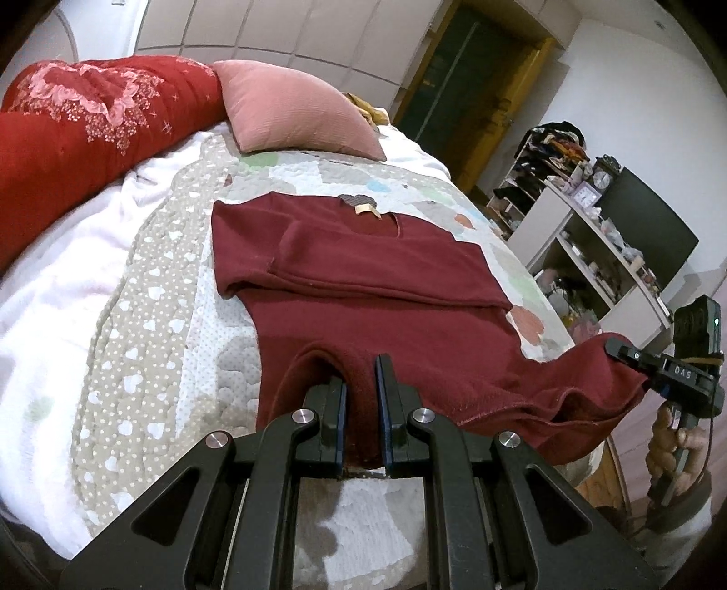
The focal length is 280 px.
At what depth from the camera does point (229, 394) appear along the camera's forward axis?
195 millimetres

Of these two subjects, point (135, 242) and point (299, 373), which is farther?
point (135, 242)

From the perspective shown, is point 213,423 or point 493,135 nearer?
point 213,423

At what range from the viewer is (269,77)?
467mm

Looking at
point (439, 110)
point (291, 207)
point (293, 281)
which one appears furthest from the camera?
point (439, 110)

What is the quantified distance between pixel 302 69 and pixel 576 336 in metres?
2.42

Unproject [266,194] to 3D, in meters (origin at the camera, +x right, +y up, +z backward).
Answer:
(-0.133, 0.146, -0.367)

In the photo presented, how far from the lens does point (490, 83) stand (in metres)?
2.07

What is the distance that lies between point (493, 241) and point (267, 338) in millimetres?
563

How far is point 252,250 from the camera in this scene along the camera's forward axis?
0.915 feet

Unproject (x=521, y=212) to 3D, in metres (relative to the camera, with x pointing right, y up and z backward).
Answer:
(1.361, 0.708, -1.981)

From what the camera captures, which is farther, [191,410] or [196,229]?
[196,229]

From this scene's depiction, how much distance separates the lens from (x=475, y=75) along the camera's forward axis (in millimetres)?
2236

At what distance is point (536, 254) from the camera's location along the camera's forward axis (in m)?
1.56

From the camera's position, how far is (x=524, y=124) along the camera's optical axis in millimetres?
1980

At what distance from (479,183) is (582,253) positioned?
1.55 meters

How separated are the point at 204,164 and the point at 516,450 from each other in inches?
21.29

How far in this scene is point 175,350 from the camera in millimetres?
196

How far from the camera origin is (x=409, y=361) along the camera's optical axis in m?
0.26

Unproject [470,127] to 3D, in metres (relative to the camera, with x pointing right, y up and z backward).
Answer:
(1.200, 1.836, -2.454)

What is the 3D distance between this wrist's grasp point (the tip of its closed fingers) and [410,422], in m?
0.06

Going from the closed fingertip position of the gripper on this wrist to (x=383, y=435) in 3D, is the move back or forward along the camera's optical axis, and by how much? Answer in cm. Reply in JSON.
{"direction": "back", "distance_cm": 5.4}

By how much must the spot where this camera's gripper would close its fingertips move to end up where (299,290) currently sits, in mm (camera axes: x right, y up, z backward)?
(-58, 41, -139)

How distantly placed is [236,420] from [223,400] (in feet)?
0.06

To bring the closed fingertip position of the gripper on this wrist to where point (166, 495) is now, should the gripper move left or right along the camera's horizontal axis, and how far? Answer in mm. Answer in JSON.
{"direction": "left", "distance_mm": 46}

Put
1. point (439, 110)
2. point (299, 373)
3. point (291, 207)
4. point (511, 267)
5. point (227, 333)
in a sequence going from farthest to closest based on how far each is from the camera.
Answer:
point (439, 110) → point (511, 267) → point (291, 207) → point (227, 333) → point (299, 373)

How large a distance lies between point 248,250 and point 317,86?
0.52 meters
